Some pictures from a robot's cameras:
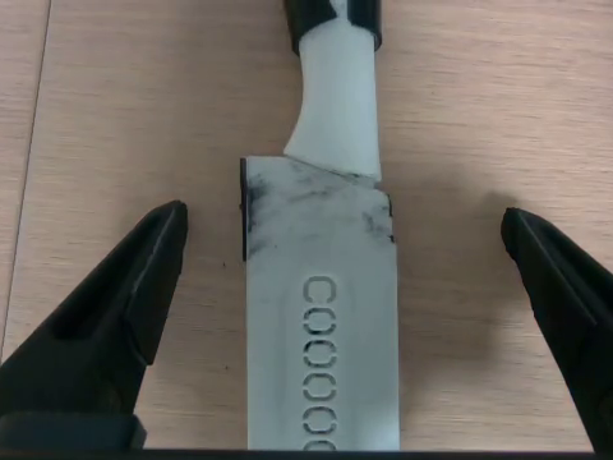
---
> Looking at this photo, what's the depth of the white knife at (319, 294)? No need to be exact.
100 millimeters
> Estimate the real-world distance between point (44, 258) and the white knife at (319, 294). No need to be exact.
102 millimeters
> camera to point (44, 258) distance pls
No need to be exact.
143 millimeters
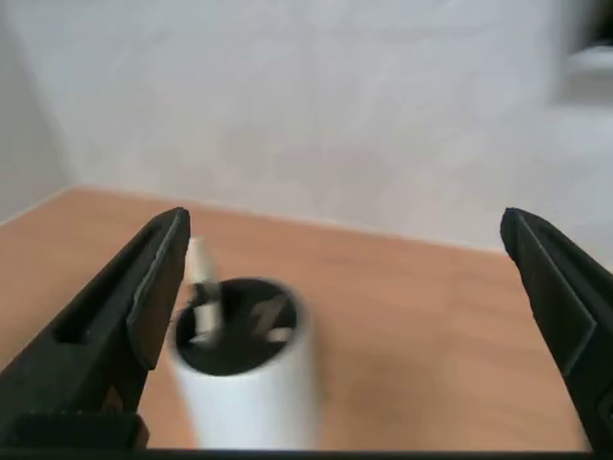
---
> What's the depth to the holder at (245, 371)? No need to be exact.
432 millimeters
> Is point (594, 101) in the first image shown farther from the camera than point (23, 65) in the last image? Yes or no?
no
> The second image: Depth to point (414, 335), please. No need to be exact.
637 millimeters
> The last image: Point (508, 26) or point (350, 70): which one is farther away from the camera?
point (350, 70)
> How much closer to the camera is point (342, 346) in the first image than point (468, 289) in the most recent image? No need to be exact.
616 millimeters
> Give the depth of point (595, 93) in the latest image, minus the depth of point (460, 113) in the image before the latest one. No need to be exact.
449 millimeters
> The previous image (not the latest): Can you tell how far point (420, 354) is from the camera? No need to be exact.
137 millimeters
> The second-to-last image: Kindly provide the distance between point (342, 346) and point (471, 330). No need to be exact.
62 millimeters
